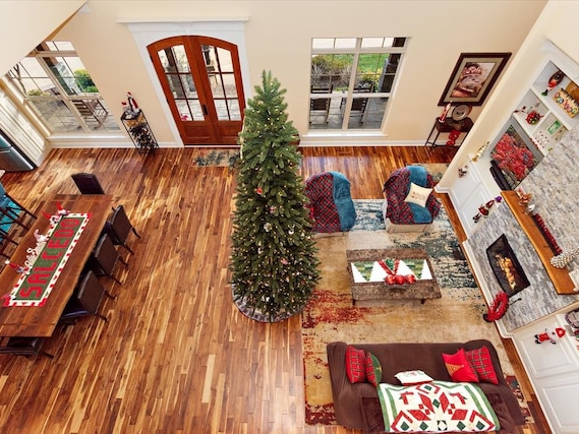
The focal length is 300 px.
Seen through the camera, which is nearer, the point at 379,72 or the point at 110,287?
the point at 110,287

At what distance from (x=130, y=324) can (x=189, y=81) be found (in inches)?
156

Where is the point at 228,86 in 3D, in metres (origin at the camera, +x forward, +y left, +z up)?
(5.28, 1.06, 2.26)

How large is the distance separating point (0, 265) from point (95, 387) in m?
2.76

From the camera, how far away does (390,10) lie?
4254 mm

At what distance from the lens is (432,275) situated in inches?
158

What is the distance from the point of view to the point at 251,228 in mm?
3024

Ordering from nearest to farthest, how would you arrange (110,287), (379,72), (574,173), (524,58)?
(574,173), (524,58), (110,287), (379,72)

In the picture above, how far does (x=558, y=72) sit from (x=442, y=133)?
243 cm

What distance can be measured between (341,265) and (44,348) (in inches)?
161

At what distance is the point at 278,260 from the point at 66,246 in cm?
284

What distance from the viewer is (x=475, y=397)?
296cm

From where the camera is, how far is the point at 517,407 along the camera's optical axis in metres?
3.03

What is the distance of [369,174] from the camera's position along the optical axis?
578cm

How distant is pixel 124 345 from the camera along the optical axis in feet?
12.8

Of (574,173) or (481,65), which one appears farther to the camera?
(481,65)

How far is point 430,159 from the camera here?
6.02 metres

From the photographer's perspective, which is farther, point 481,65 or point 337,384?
point 481,65

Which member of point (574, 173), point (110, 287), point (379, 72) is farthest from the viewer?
point (379, 72)

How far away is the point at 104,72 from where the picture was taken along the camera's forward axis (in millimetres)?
4971

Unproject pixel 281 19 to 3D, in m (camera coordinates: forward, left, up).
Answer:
(4.34, 0.12, 2.82)

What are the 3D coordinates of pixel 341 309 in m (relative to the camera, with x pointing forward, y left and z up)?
(4.13, -0.70, -1.25)

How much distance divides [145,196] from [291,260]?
138 inches
